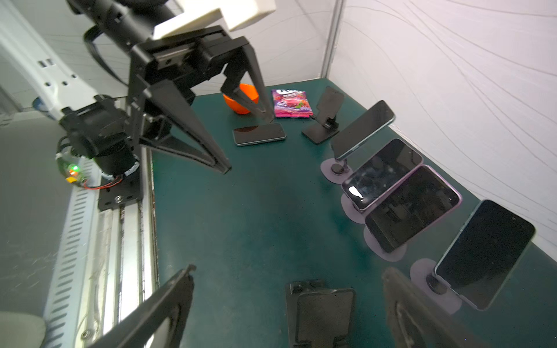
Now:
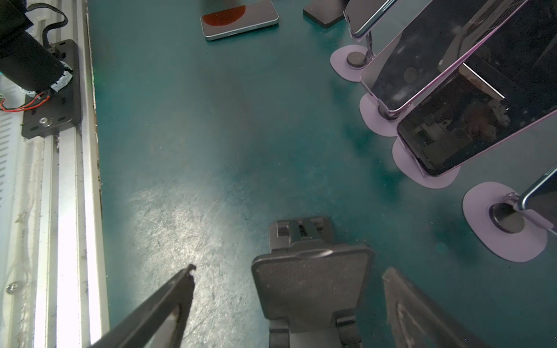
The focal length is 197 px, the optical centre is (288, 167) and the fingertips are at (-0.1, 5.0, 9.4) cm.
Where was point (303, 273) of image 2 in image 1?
[321, 303]
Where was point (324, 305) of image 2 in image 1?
[329, 331]
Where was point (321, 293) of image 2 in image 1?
[329, 320]
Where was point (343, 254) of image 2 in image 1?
[341, 292]
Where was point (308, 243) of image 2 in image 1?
[322, 289]
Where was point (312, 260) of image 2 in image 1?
[326, 295]
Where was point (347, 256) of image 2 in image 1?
[343, 293]
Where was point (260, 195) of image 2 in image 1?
[276, 263]
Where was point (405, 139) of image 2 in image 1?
[370, 228]
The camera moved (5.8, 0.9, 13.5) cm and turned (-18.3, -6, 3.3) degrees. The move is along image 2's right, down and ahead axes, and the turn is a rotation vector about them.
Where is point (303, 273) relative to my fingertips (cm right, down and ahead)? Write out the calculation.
In image 1: (321, 303)
Lens distortion: small, but non-square pixels can throw off triangulation
Estimated depth ~ 11.0 cm
Right of the camera ~ 0.8 cm
Down from the camera ~ 5.5 cm
From the fingertips = (right, down, depth) - fingertips = (0.8, 5.5, 11.0) - (-0.1, 5.0, 9.4) = (0.9, 0.5, 1.6) cm
Would the fingertips close on that exact spot? maybe
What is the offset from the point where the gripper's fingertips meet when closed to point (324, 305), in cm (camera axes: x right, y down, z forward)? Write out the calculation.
In image 1: (329, 331)
Lens distortion: small, but non-square pixels can throw off triangulation
Estimated depth ~ 13.2 cm
Right of the camera ~ 2.4 cm
Down from the camera ~ 8.7 cm
From the fingertips = (right, down, depth) - fingertips = (2.4, 8.7, 13.2) - (-0.1, 5.0, 9.4) = (2.5, 3.7, 3.8) cm
Would the fingertips close on that exact spot? no
